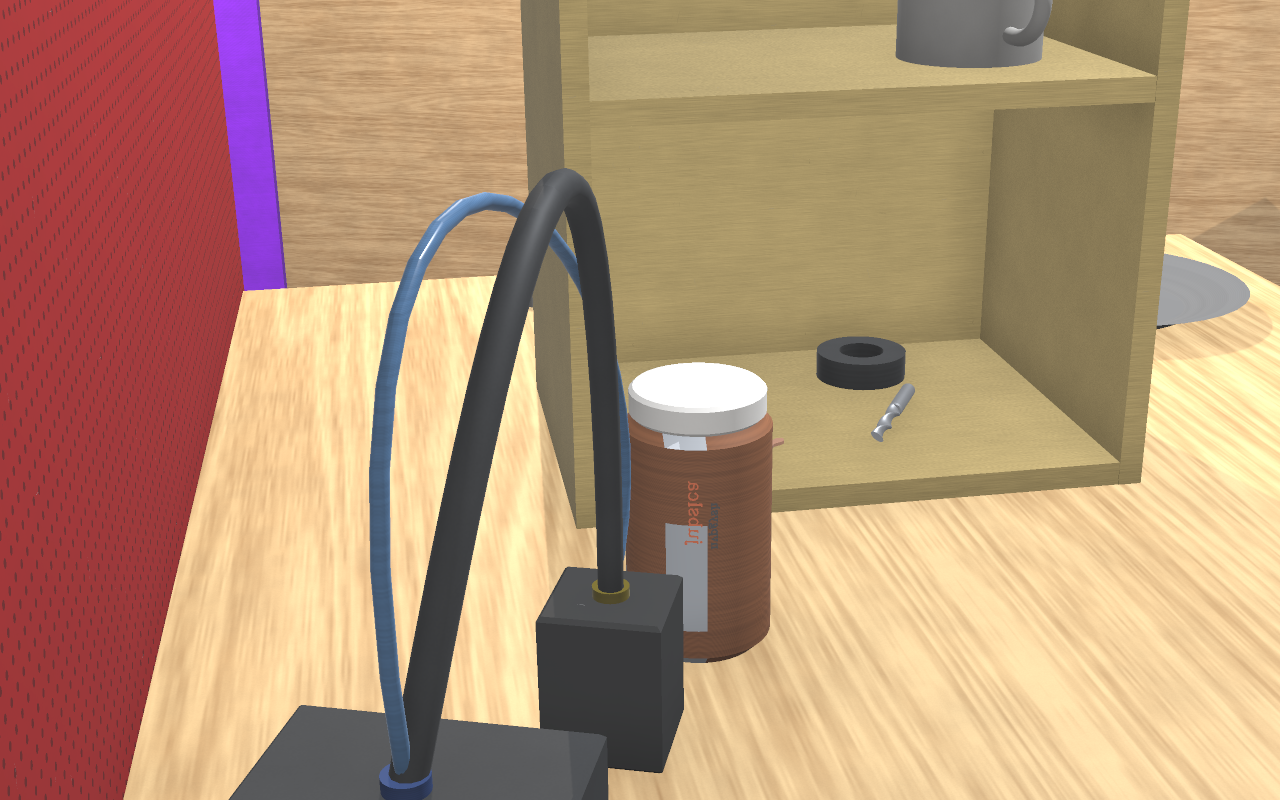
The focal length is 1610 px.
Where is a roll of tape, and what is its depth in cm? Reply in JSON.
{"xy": [860, 363], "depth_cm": 113.3}
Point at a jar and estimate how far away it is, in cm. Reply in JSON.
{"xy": [704, 499], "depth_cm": 77.5}
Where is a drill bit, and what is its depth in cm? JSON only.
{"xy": [893, 410], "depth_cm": 107.9}
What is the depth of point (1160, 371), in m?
1.207
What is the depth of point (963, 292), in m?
1.223
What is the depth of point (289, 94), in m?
3.571
